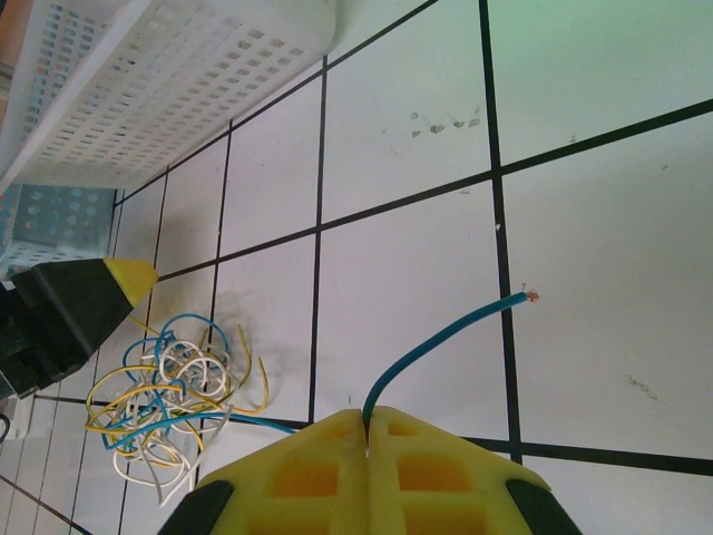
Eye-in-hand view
Point column 135, row 331 sits deeper in the scene than point column 402, row 476, by 0.295 meters.
From the lens, point column 220, row 100 is about 0.282 meters away.
Compared with point column 507, row 106, point column 76, row 487 is farther from the lens by 0.214 meters.
